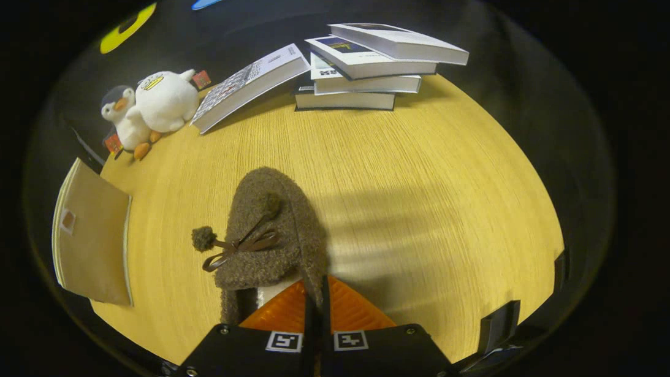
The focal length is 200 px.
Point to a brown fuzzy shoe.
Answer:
[274, 218]

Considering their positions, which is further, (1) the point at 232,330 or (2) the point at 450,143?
(2) the point at 450,143

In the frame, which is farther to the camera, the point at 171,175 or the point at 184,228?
the point at 171,175

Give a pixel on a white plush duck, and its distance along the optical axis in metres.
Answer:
(167,100), 0.276 metres

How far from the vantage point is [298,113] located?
304mm

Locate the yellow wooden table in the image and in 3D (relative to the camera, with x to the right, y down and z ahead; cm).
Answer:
(412, 175), at (9.4, -1.9, 23.3)

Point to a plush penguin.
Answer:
[122,117]

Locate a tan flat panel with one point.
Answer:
(93,239)

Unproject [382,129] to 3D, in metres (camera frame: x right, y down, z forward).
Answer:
(0.069, -0.098, 0.273)

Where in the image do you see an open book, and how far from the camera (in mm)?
(249,86), 263 mm

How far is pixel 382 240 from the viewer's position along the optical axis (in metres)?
0.199

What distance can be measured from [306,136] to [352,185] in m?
0.110

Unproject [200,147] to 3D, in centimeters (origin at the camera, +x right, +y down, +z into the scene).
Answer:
(-23.8, -9.0, 29.7)

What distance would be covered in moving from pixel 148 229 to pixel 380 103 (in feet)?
1.490

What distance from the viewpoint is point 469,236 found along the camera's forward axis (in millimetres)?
189

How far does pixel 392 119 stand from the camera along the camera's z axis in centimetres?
28.1

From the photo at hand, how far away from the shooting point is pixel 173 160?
0.294m

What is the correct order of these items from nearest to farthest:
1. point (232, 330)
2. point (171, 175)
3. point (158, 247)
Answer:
point (232, 330) < point (158, 247) < point (171, 175)

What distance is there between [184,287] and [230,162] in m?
0.217

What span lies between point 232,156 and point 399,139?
24.5cm

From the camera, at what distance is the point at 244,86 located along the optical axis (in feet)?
0.852

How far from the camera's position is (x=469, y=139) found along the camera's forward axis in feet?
0.833

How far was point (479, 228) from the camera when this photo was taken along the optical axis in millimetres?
192
